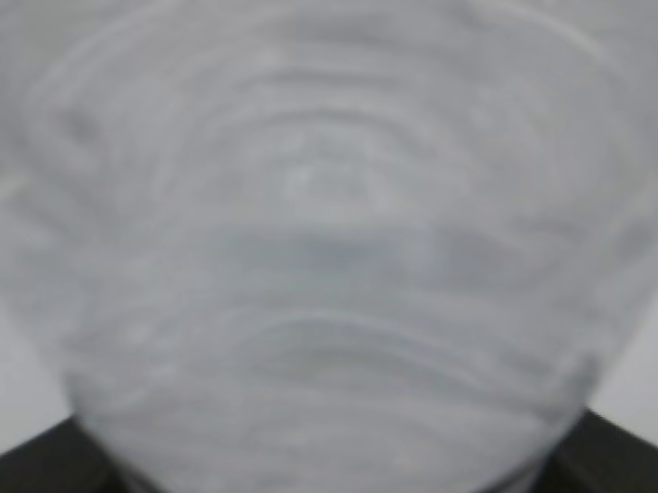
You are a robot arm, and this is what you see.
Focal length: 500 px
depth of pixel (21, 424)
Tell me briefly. Estimated at 22.2 centimeters.
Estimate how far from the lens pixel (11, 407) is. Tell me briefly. Looks like 22.9 centimeters.
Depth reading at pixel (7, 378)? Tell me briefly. 24.1 centimeters.
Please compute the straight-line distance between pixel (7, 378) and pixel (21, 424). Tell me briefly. Straight line: 3.0 centimeters.
